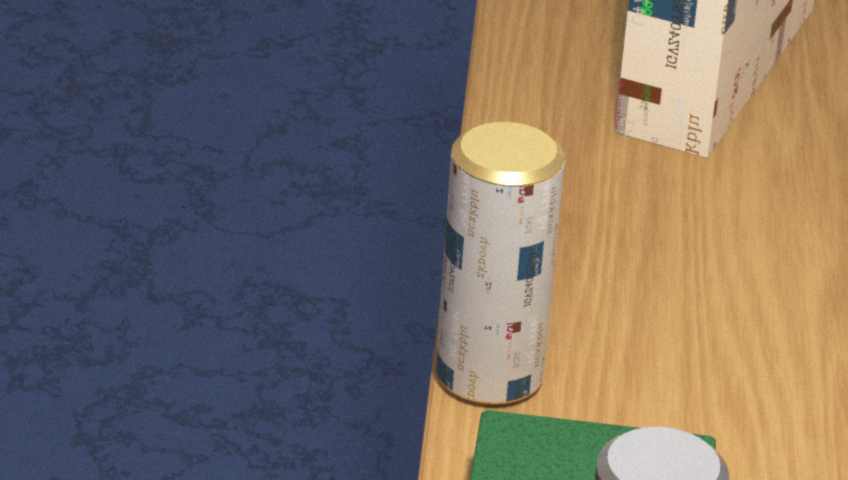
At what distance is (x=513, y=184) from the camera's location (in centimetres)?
128.9

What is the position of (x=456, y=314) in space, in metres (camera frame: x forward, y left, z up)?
(1.340, -0.016, -0.036)

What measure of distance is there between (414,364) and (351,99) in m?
0.460

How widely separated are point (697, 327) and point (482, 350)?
5.59 inches

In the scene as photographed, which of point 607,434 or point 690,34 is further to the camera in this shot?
point 690,34

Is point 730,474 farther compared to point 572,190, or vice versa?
point 572,190

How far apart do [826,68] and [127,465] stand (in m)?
0.892

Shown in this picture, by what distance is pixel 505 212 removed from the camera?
4.258 feet

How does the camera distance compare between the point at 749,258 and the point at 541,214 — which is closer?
the point at 541,214

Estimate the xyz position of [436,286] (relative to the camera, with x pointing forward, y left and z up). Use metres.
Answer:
(2.596, -0.012, -0.043)

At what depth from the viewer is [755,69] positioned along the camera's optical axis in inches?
63.68

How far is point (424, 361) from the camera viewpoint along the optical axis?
249.6cm

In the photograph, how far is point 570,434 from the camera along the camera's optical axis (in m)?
1.285

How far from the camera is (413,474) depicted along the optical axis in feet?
7.745

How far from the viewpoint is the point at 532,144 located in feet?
4.305

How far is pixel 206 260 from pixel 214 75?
1.119 ft

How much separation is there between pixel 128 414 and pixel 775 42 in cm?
92.8

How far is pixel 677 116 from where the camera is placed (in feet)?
5.122

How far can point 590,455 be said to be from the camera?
1.273 m

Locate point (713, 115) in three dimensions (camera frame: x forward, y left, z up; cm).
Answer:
(155.3, -16.0, 6.9)

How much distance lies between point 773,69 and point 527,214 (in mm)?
399
